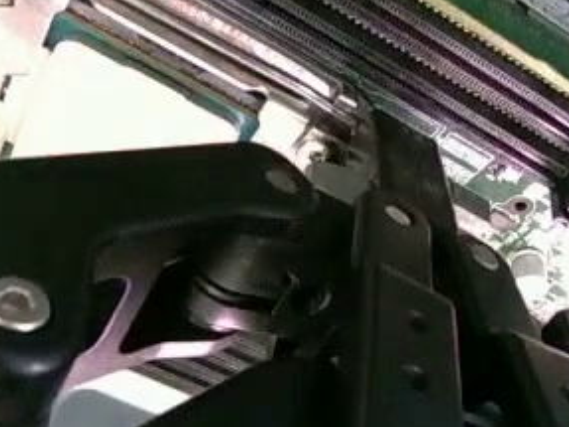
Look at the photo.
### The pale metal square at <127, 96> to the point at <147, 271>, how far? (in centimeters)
6.1 centimeters

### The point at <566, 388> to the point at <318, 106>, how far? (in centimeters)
8.2 centimeters

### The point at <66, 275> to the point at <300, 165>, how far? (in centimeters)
8.4 centimeters

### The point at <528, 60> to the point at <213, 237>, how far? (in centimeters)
4.8 centimeters

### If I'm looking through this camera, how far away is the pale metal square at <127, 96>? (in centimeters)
15.3 centimeters

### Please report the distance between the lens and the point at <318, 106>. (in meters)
0.155 meters

